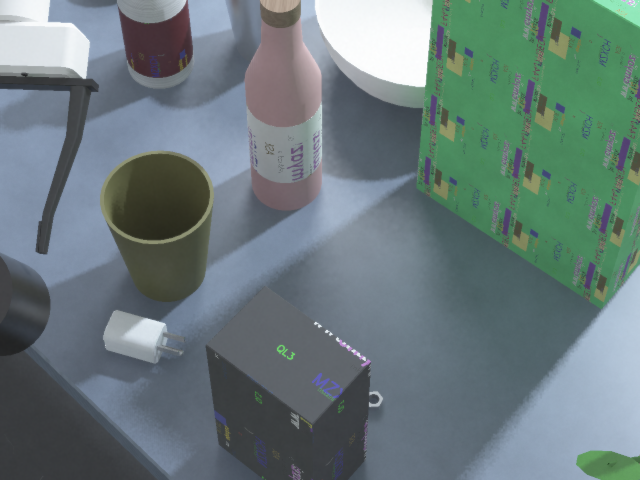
### So how far away from us is the cup near (x=160, y=212) in this picture?
1234 millimetres

### Determine whether the plug near (x=139, y=337) is positioned at a distance of less than 2000 millimetres from the camera. Answer yes or no.
Yes

### what depth is the bottle near (x=284, y=111) at
1168 millimetres

### What is the depth value of the box near (x=288, y=393)?
1011 millimetres

### If I'm looking through this camera, how far away is the spot at pixel (x=542, y=30)?
1036 millimetres

### Which of the two, the spot at pixel (x=363, y=72) or the spot at pixel (x=39, y=71), is further from the camera?
The spot at pixel (x=363, y=72)

### How far is the spot at pixel (x=330, y=468) from me, looking through this camera?
1090 millimetres

### How much distance lies between the cup near (x=160, y=212) and the plug near (x=139, y=337), point to point?
112 millimetres

